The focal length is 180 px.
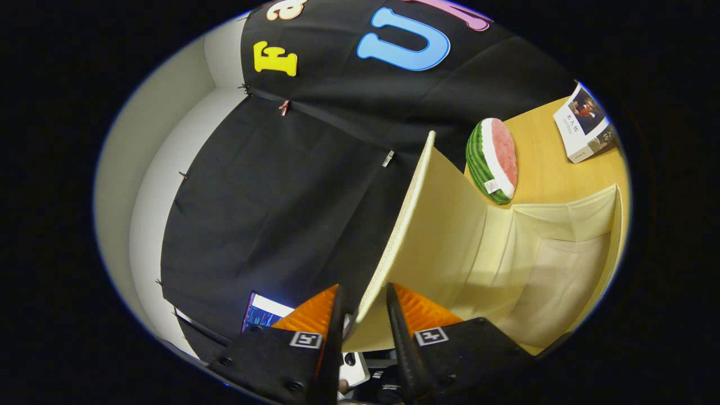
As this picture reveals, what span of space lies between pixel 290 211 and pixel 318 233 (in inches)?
7.59

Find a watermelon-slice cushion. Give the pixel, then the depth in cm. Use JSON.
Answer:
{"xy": [492, 160], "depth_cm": 35.5}

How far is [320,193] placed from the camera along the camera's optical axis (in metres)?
0.925

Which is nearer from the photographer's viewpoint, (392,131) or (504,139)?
(504,139)

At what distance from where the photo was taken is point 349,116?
0.874 m

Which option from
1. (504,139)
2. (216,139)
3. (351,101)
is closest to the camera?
(504,139)

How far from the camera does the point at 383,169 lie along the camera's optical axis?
988 mm

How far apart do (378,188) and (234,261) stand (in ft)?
3.003

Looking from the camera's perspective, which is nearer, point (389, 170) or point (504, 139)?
point (504, 139)

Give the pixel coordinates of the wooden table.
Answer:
[543, 169]

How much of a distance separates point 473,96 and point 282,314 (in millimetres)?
1256

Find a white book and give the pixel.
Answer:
[585,123]

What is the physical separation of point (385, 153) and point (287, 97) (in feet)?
2.495

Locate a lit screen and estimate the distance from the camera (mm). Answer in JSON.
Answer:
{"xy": [265, 311], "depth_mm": 597}

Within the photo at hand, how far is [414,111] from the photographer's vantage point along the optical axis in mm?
675

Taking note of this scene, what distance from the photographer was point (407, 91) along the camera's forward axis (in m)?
0.582

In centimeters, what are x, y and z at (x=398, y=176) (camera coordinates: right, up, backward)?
(18.2, 21.0, -98.2)

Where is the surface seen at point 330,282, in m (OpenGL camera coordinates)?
(-0.178, -0.427, -0.865)

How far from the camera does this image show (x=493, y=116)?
0.486 meters

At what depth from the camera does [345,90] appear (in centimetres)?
70.5

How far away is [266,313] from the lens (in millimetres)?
597
